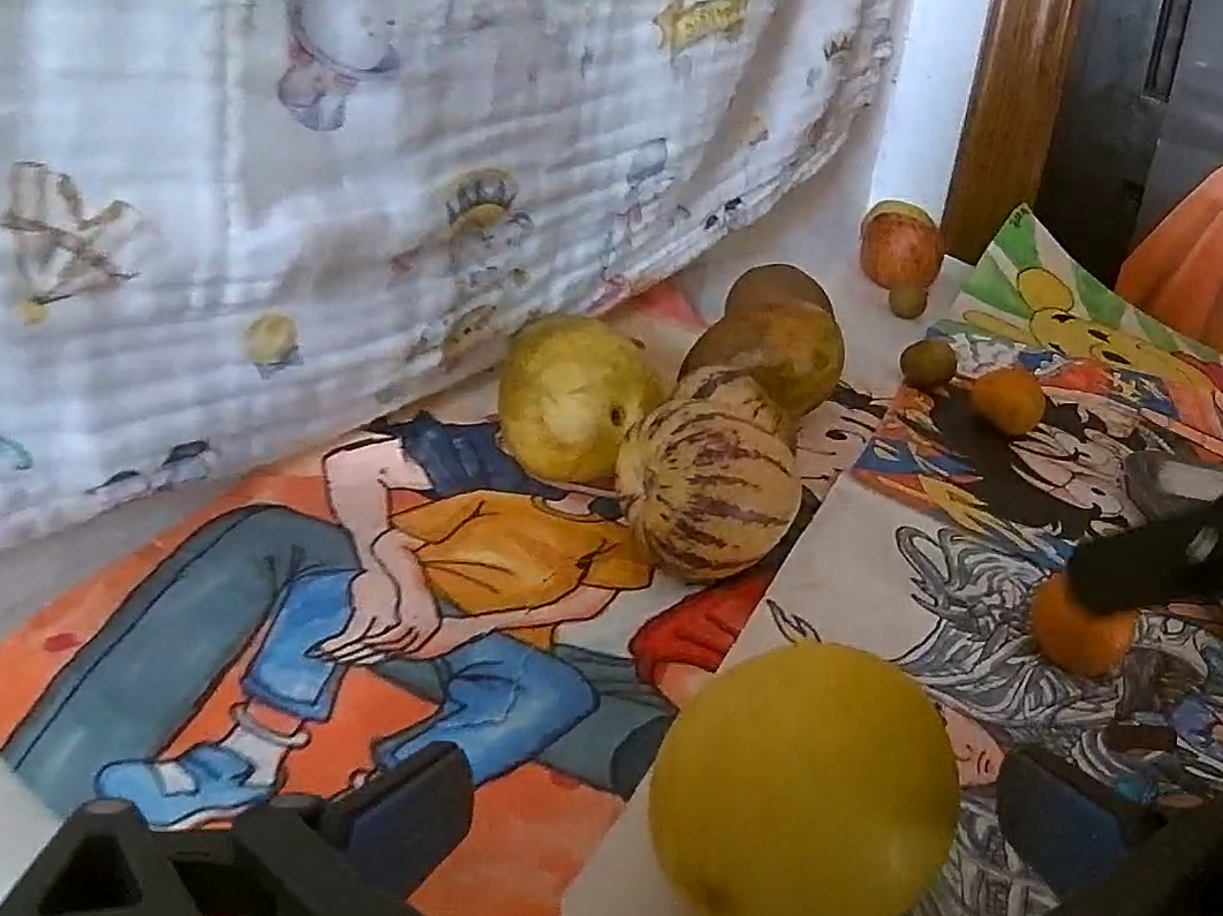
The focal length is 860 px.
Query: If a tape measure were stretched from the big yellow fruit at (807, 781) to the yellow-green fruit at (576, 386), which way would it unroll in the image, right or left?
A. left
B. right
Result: A
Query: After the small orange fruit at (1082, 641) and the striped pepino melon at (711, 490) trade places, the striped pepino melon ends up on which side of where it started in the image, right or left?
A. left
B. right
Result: B
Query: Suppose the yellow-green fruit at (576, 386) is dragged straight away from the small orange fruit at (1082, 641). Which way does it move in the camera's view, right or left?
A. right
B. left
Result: B
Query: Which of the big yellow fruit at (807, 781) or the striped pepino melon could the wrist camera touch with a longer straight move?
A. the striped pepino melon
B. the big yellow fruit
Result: A
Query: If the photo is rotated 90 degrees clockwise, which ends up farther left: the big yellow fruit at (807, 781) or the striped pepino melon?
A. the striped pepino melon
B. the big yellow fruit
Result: B
